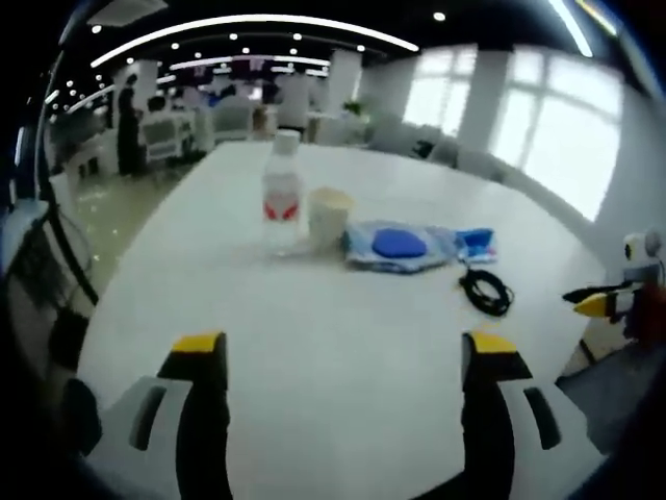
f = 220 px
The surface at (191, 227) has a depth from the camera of 0.33 meters.
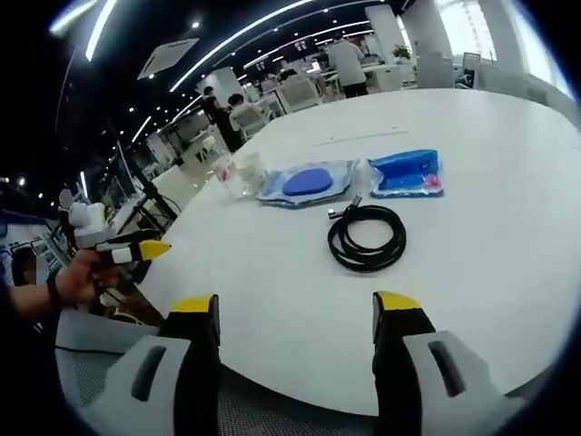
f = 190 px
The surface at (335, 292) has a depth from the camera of 0.21 meters.
